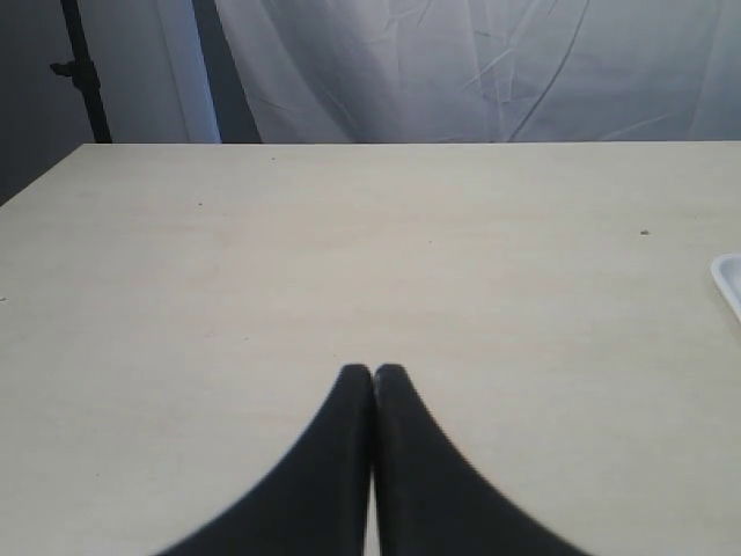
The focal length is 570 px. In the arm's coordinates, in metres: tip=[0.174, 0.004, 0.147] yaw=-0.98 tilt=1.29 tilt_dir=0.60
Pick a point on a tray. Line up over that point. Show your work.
Tray: at (730, 279)
Going straight down, the gripper lands: below the image
Offset right in the image ≈ 0.255 m
Offset up in the image ≈ 0.247 m
Image right, in the arm's axes = (cos(yaw), sin(yaw)) = (cos(-0.98), sin(-0.98)) = (0.557, -0.830)
Image up, in the arm's axes = (-sin(yaw), cos(yaw)) = (0.830, 0.557)
Move = offset right × image right + offset up × image up = 0.255 × (0.557, -0.830) + 0.247 × (0.830, 0.557) = (0.347, -0.074) m
New position = tip + move = (0.174, 0.004) + (0.347, -0.074) = (0.521, -0.070) m
Distance to move = √(0.347² + (-0.074)²) = 0.355 m
Lined up already (within 0.02 m)? 0.355 ≥ 0.02, so no
